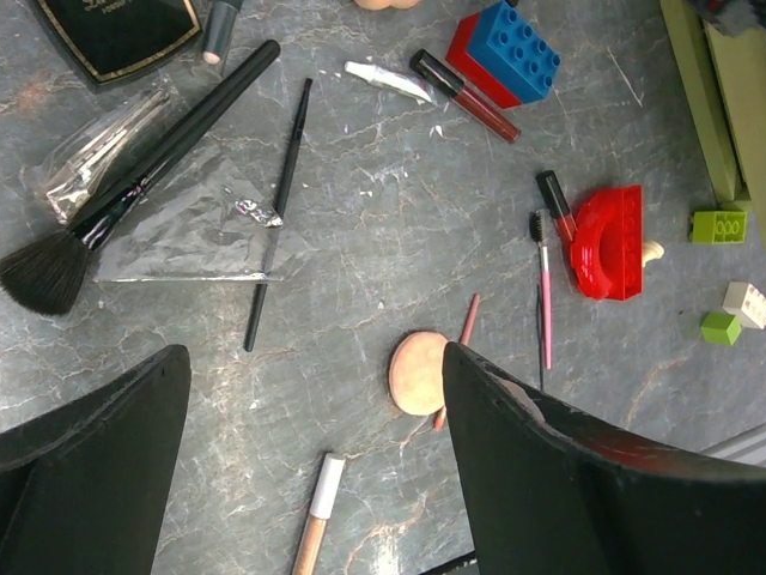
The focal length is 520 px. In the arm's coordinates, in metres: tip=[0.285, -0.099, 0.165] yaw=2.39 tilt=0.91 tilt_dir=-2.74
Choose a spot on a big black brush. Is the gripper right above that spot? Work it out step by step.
Big black brush: at (42, 272)
Where the gripper would land: (186, 304)
Offset right in the picture ≈ -0.069 m
Offset up in the picture ≈ 0.020 m
Picture right, in the arm's axes = (cos(yaw), sin(yaw)) = (cos(2.39), sin(2.39)) = (-0.731, 0.683)
Picture up, in the arm's axes = (-sin(yaw), cos(yaw)) = (-0.683, -0.731)
Move = offset right × picture right + offset up × picture up = -0.069 × (-0.731, 0.683) + 0.020 × (-0.683, -0.731) = (0.037, -0.062) m
Target = tip + move = (0.285, -0.099) + (0.037, -0.062) = (0.322, -0.161) m
Distance to move = √(0.037² + (-0.062)²) = 0.072 m
Lined up (within 0.02 m)? 0.072 ≥ 0.02, so no
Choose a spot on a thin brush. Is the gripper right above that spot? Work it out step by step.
Thin brush: at (535, 222)
Where the gripper would land: (186, 304)
Offset right in the picture ≈ 0.276 m
Offset up in the picture ≈ 0.050 m
Picture right, in the arm's axes = (cos(yaw), sin(yaw)) = (cos(2.39), sin(2.39)) = (-0.731, 0.683)
Picture up, in the arm's axes = (-sin(yaw), cos(yaw)) = (-0.683, -0.731)
Move = offset right × picture right + offset up × picture up = 0.276 × (-0.731, 0.683) + 0.050 × (-0.683, -0.731) = (-0.236, 0.152) m
Target = tip + move = (0.285, -0.099) + (-0.236, 0.152) = (0.049, 0.053) m
Distance to move = √((-0.236)² + 0.152²) = 0.281 m
Lined up (within 0.02 m)? 0.281 ≥ 0.02, so no
